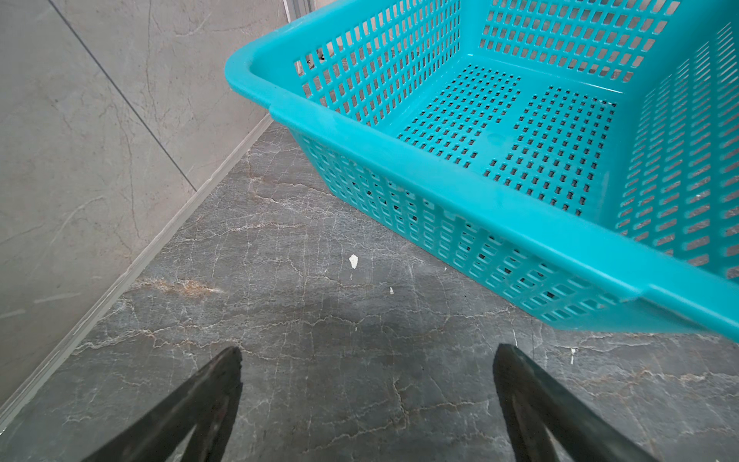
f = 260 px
camera-to-teal perforated plastic basket at pixel [439, 172] distance ... 8.6 centimeters
camera-to-point at [512, 90] distance ... 29.7 centimeters
closer: the point at [480, 260] or the point at [448, 39] ... The point at [480, 260]
distance from camera to the point at [675, 215] ... 12.2 centimeters
the point at [291, 302] depth estimate ... 17.1 centimeters
